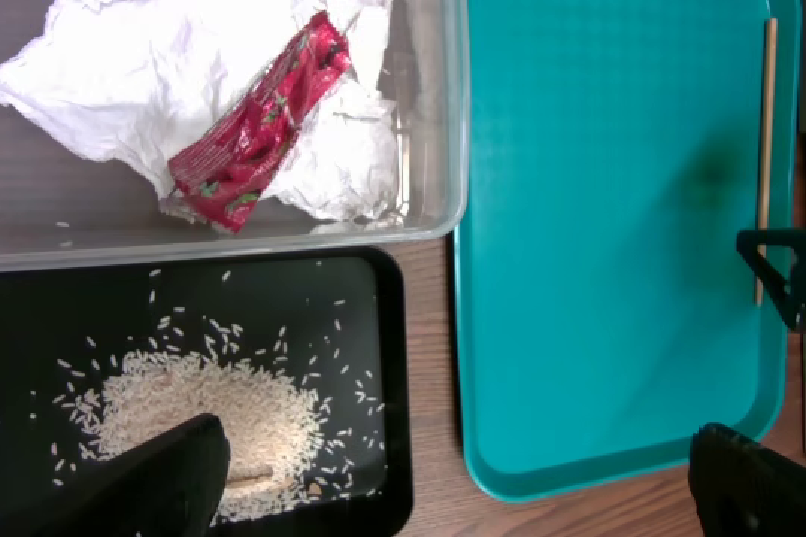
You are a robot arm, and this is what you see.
Getting the fingertips onto the red wrapper at (223, 170) requires moving 11.7 cm left, 1.2 cm up and 16.4 cm forward.
The teal tray at (620, 345) sits 32.3 cm from the gripper's fingertips.
